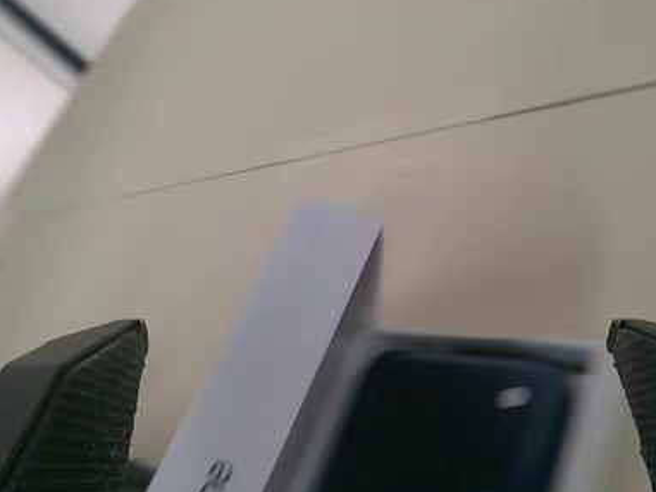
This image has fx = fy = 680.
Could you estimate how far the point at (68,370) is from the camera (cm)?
The point at (68,370) sits about 7.4 cm away.
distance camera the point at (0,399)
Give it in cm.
Maybe 7.0 cm.
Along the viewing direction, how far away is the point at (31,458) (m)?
The point at (31,458) sits about 0.061 m away.
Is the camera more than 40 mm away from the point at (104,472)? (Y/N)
Y
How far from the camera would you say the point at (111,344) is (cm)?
Estimated at 8.8 cm.
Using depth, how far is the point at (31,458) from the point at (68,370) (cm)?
About 1.5 cm apart.
